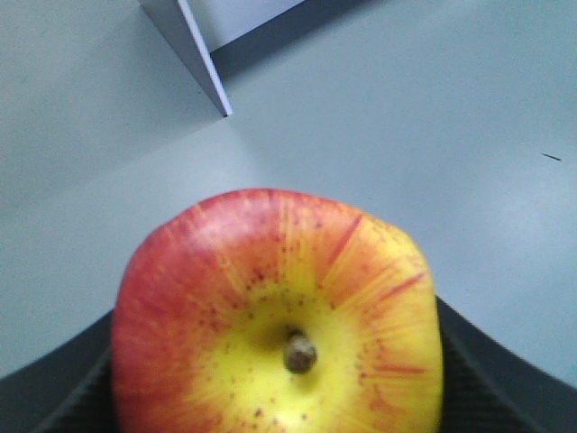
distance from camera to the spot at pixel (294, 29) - 164.4 cm
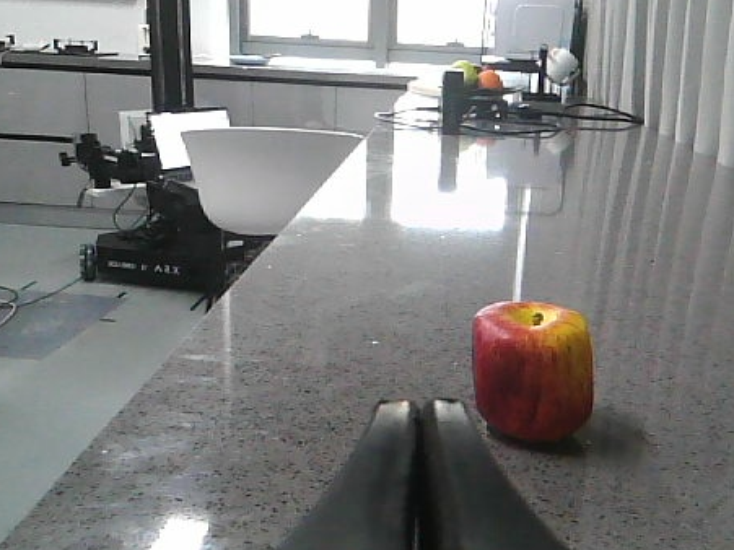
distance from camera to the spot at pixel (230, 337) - 55.7 cm
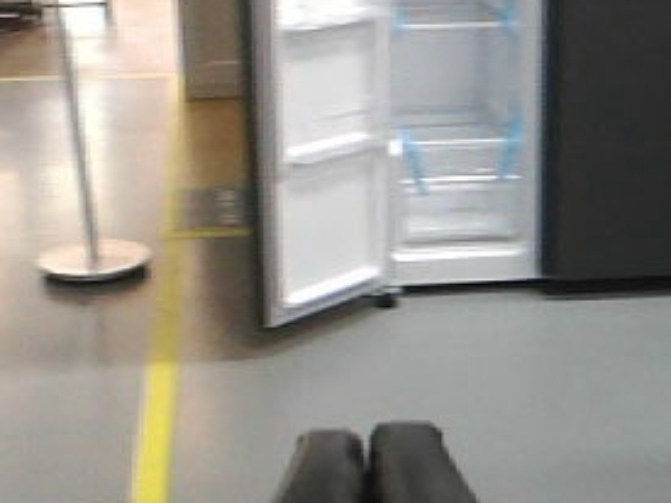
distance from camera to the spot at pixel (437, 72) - 305.7 cm
